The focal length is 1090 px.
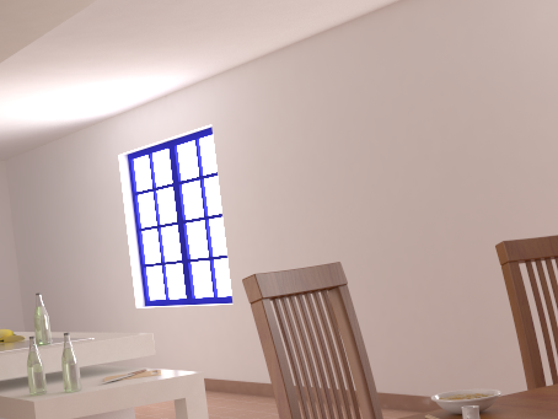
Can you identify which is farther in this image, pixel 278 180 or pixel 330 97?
pixel 278 180

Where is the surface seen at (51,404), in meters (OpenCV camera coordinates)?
(-0.85, 0.74, 4.01)

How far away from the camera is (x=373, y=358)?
7.21m

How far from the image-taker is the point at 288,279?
7.91ft

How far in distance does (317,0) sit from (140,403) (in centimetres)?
302

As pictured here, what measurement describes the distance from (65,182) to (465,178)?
573 centimetres

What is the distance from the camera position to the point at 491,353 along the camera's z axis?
633 centimetres

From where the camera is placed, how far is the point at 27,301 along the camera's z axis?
40.4ft

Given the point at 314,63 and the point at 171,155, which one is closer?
the point at 314,63

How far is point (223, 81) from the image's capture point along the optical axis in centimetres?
845

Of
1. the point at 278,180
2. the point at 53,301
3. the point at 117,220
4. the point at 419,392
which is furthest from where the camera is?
the point at 53,301

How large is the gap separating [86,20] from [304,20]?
149 cm

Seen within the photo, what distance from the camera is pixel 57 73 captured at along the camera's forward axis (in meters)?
7.50

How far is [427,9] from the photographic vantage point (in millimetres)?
6550

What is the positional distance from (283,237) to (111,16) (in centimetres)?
248

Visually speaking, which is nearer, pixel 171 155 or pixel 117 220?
pixel 171 155

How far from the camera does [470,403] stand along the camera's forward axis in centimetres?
217

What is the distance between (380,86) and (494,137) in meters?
1.00

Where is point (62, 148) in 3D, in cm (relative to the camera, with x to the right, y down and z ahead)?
(-223, -64, 1112)

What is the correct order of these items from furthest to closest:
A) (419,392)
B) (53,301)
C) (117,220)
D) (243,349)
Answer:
(53,301) > (117,220) > (243,349) > (419,392)

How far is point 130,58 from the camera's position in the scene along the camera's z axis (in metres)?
7.34

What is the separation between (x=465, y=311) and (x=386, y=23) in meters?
1.82

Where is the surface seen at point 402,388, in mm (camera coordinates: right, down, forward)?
(774, 1136, 6987)
